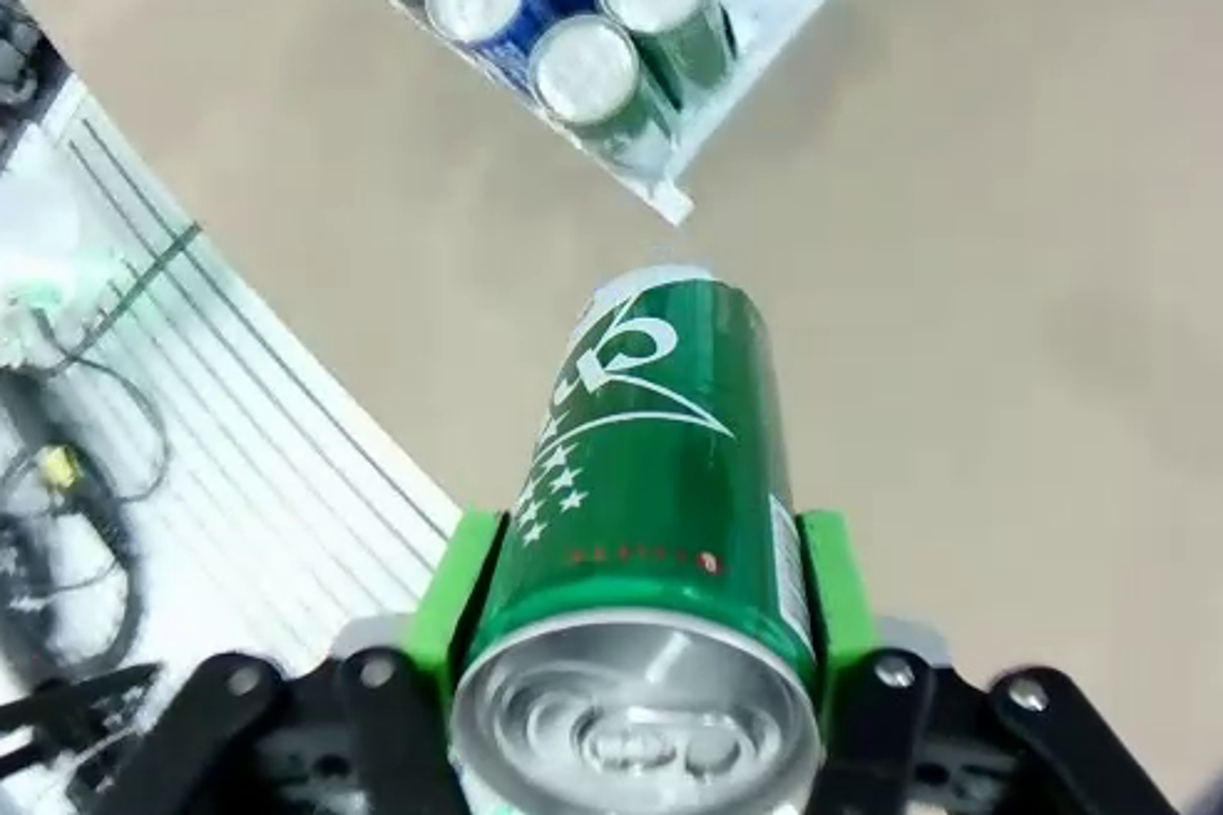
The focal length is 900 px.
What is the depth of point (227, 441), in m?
0.75
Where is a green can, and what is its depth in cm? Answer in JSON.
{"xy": [630, 704], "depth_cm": 10.2}
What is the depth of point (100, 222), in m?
0.79
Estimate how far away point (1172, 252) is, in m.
0.46
